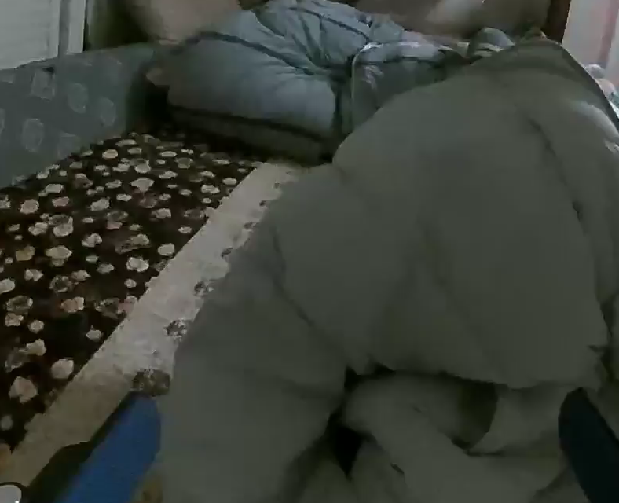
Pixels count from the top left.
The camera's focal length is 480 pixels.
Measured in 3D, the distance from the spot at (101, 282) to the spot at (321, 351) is 44.0 centimetres.
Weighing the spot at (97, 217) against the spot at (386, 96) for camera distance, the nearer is the spot at (97, 217).
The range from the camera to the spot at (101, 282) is 61.8 centimetres.
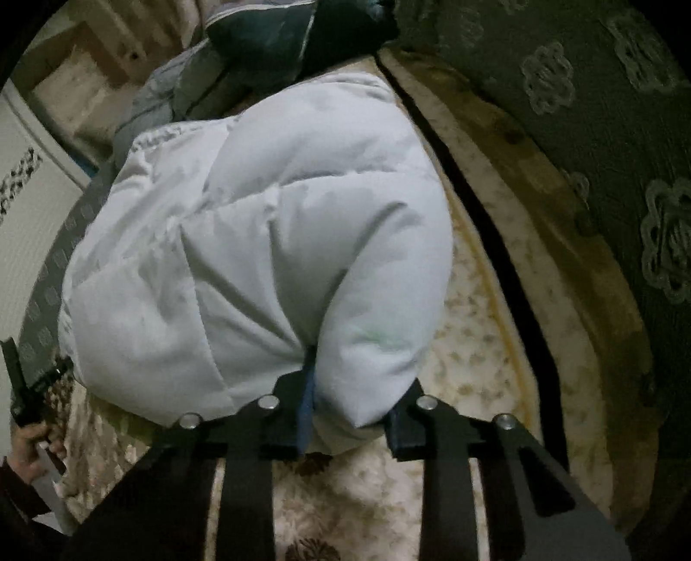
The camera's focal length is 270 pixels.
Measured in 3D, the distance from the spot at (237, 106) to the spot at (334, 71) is 39.8 centimetres.
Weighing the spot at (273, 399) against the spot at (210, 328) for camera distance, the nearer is the spot at (273, 399).
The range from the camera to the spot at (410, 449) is 6.6 centimetres.
